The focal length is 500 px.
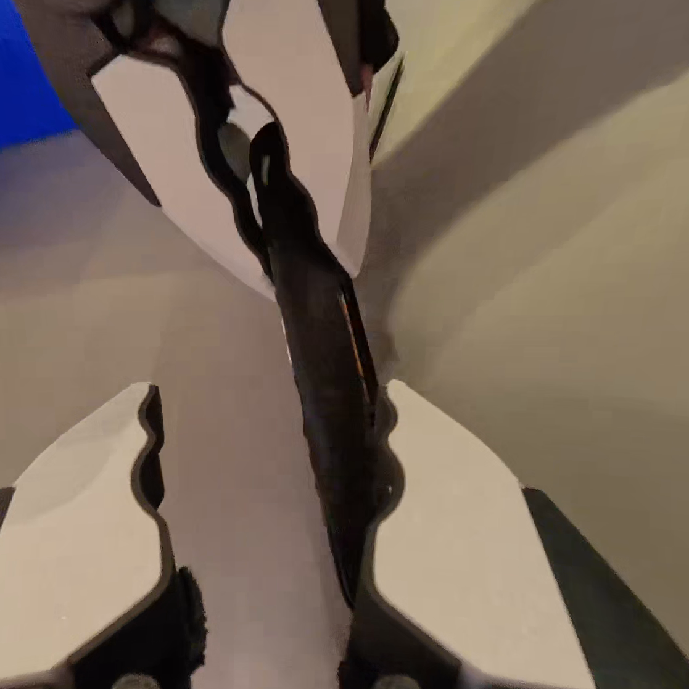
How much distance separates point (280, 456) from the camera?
7.92 inches

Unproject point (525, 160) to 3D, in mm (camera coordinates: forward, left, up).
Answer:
(252, -75, 77)

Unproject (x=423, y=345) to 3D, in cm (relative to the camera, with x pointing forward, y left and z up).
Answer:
(21.6, -3.0, -0.3)

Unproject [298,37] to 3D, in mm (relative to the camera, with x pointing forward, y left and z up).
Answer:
(149, 15, 80)

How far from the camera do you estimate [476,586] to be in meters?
0.071

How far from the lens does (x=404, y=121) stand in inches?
10.94

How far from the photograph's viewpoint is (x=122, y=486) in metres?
0.081

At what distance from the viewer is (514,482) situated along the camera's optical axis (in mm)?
94

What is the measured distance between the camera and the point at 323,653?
16.2cm

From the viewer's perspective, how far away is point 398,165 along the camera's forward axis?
0.870 ft

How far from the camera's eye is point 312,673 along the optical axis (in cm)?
15.9

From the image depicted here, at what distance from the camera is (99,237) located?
0.284 metres
